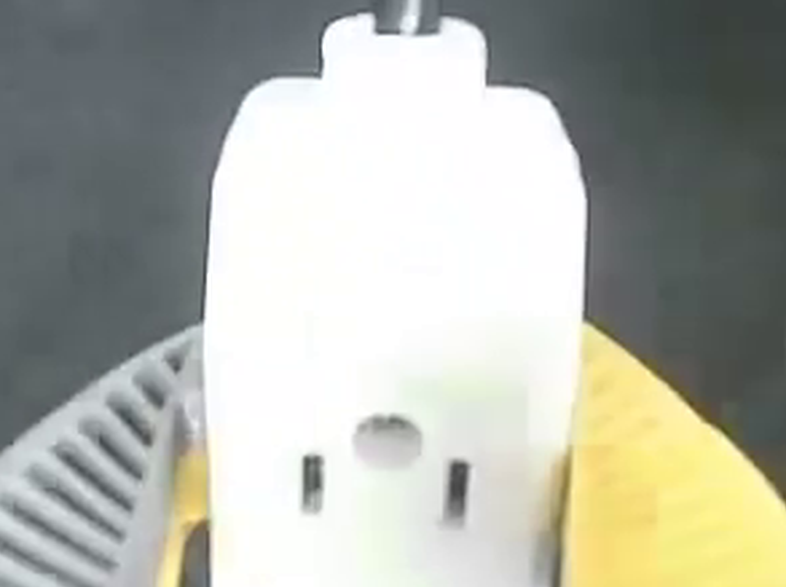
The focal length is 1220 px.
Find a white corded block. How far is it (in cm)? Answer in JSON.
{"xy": [376, 564], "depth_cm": 11.3}
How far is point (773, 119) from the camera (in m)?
0.203
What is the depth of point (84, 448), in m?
0.105
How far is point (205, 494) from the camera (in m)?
0.112
